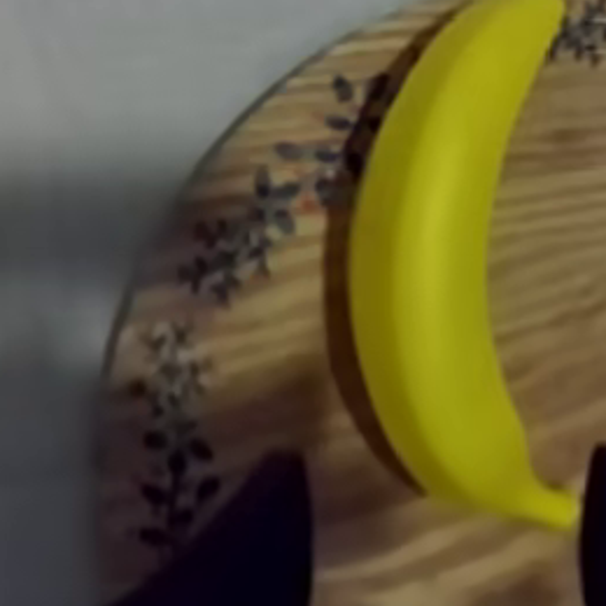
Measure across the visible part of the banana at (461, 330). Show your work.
Actual size ≈ 13.0 cm
Endpoints: (451, 21), (467, 501)
Apparent size = √((467 − 451)² + (501 − 21)²) = 480 px
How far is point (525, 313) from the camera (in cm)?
27.2
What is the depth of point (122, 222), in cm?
24.5
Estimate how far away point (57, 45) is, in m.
0.243
